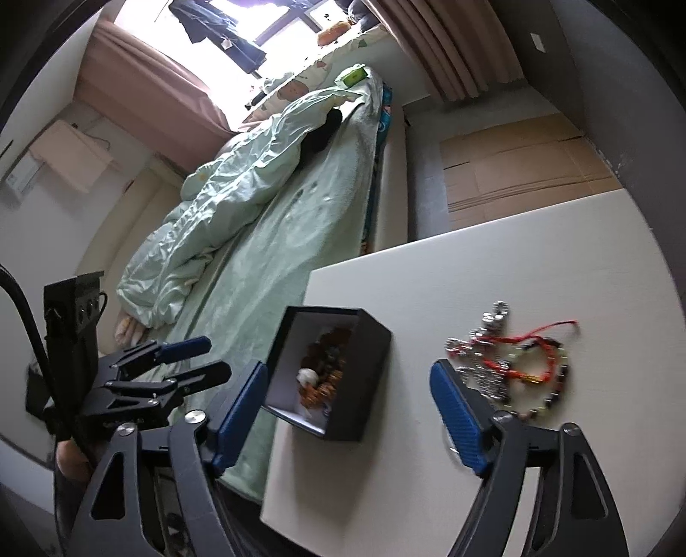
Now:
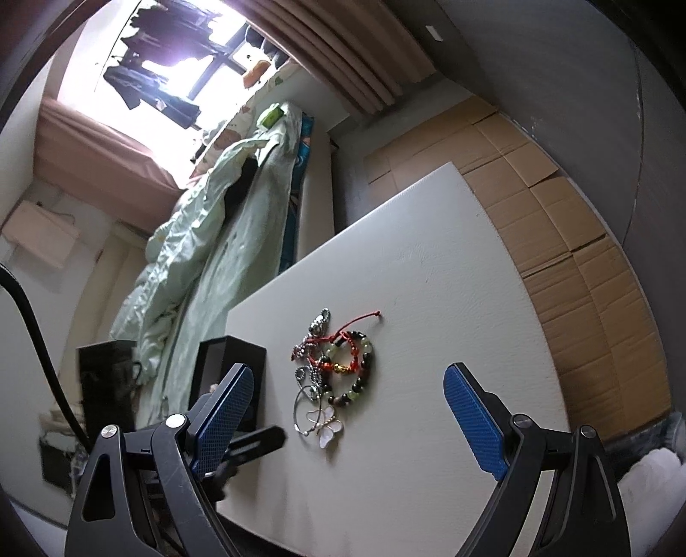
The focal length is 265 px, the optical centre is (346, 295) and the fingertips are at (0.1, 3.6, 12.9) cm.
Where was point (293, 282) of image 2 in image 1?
[430, 256]
